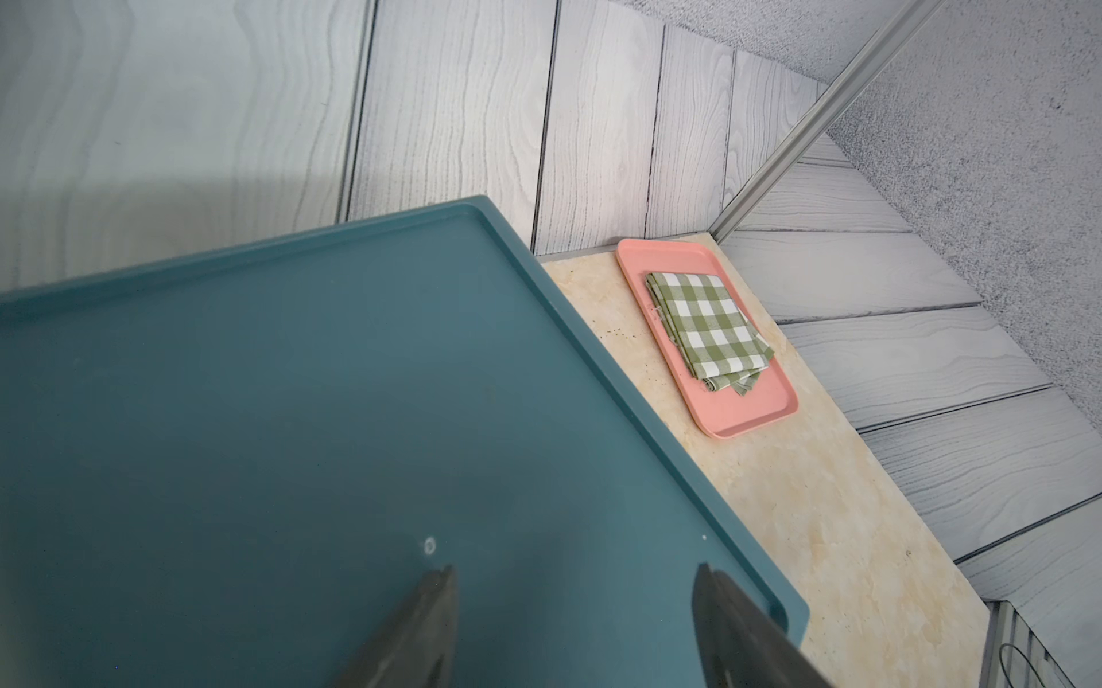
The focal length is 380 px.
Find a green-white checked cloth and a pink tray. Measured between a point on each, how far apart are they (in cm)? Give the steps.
Green-white checked cloth: at (725, 350), depth ≈ 55.1 cm
Pink tray: at (725, 414), depth ≈ 50.9 cm
Gap across the image ≈ 8.3 cm
Depth gap = 55.1 − 50.9 = 4.2 cm
Total distance = √(gap across the image² + depth gap²) = √(8.3² + 4.2²) = 9.3 cm
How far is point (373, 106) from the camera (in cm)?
27.2
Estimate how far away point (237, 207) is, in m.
0.27
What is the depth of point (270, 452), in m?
0.11
